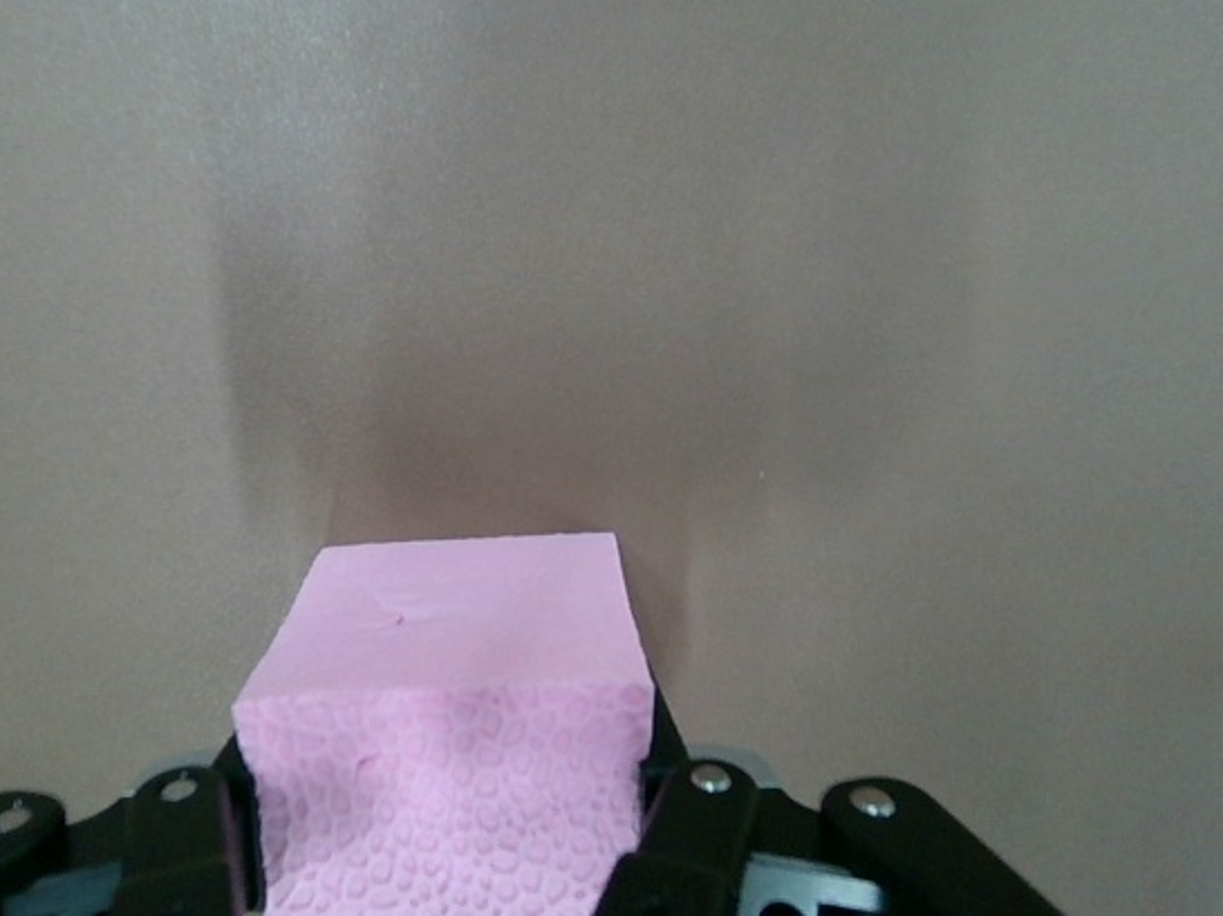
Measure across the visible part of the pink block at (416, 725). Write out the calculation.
Actual size ≈ 5.7 cm
Edge pixels: (236, 725), (650, 725)
Size in the image = 650 - 236 = 414 px
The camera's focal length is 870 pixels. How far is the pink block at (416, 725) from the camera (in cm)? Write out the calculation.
Distance from the camera = focal length · actual size / size in the image = 870 · 5.7 / 414 = 12.0 cm
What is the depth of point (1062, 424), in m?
0.17
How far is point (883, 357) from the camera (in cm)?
17.2
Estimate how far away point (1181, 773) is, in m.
0.19
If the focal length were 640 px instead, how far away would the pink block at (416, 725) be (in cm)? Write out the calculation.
Distance from the camera = focal length · actual size / size in the image = 640 · 5.7 / 414 = 8.8 cm
